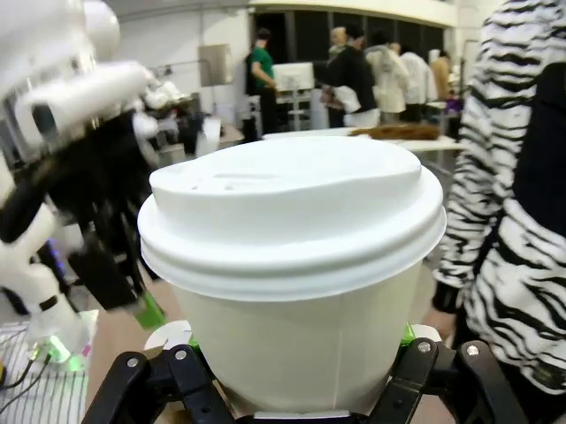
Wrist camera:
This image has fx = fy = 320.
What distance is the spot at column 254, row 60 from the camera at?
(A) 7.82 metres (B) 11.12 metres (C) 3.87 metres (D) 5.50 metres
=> C
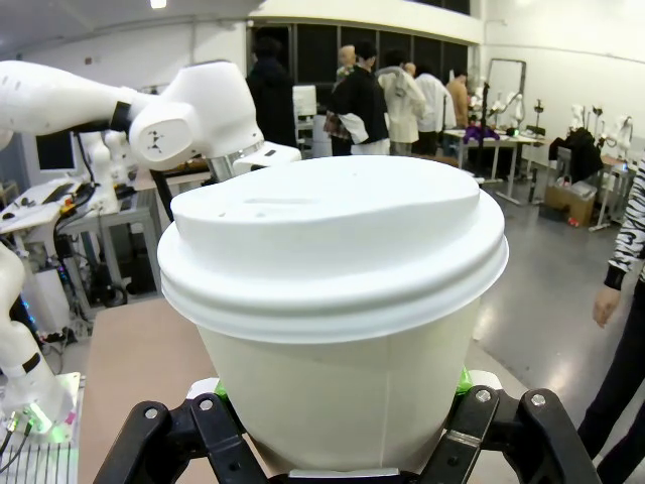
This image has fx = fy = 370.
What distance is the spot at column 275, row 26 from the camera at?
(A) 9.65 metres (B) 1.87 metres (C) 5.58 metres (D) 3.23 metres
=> C
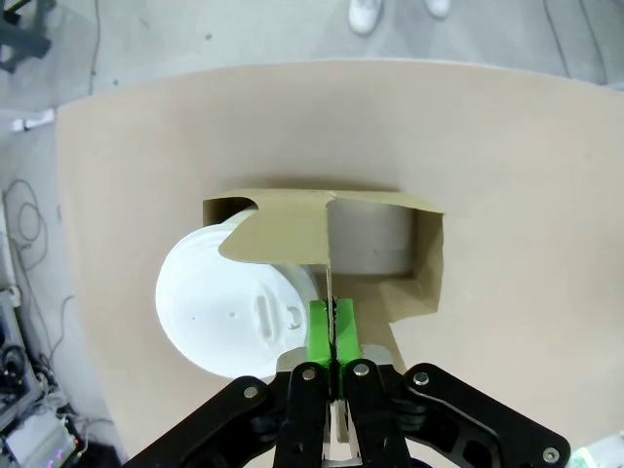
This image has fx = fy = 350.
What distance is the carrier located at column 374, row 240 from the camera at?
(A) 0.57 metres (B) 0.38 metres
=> B
